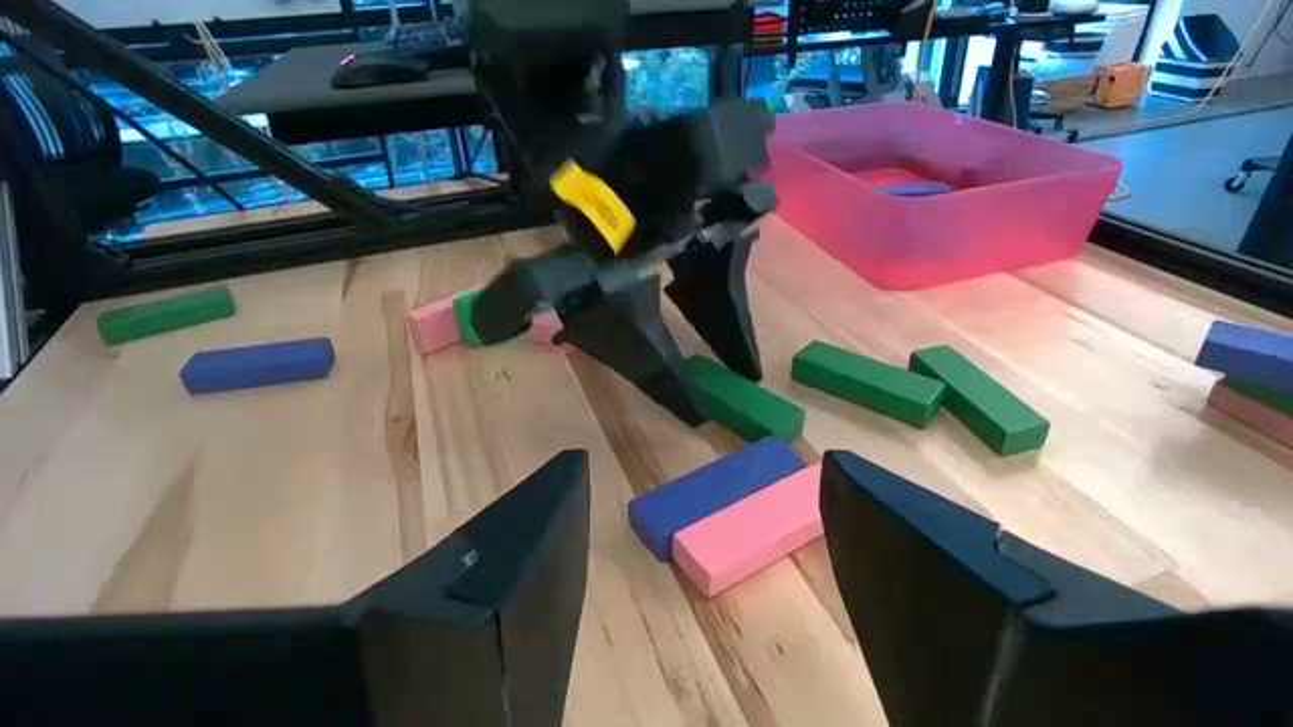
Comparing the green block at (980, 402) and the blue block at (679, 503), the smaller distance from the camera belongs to the blue block.
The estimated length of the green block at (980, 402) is 2.9 inches.
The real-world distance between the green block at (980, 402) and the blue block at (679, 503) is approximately 6.1 inches.
